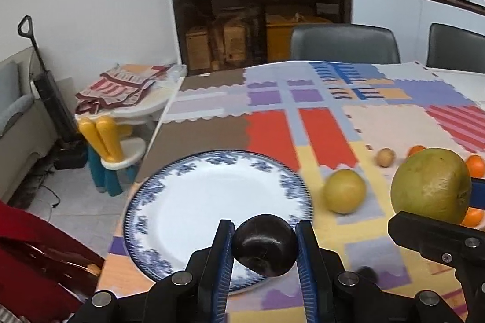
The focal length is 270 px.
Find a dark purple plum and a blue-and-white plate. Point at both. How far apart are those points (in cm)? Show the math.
Dark purple plum: pixel (266, 250), depth: about 10.5 cm
Blue-and-white plate: pixel (197, 204), depth: about 31.4 cm
Offset across the image: about 8.2 cm
Depth offset = 31.4 - 10.5 = 20.9 cm
Straight-line distance = sqrt(offset across the image^2 + depth offset^2) = sqrt(8.2^2 + 20.9^2) = 22.5 cm
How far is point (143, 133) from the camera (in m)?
1.356
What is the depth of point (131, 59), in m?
1.474
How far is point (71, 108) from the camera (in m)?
1.599
